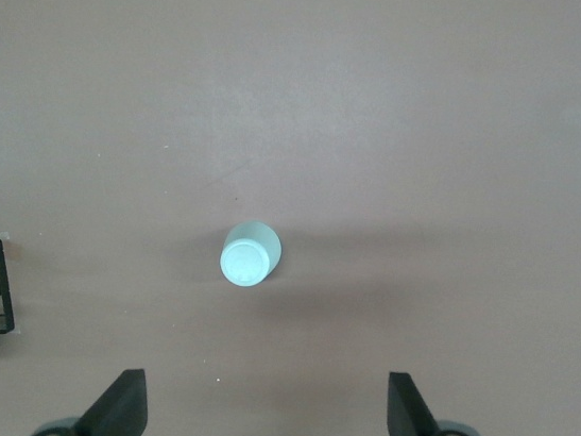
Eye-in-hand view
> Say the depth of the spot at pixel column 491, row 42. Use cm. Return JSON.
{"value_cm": 50.9}
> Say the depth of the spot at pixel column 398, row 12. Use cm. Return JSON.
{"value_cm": 50.8}
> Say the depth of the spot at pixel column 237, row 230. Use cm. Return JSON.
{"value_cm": 51.9}
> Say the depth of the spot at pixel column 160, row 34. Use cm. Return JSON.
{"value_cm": 52.0}
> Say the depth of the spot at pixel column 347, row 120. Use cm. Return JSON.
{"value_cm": 52.6}
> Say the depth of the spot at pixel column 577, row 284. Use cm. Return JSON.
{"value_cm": 54.3}
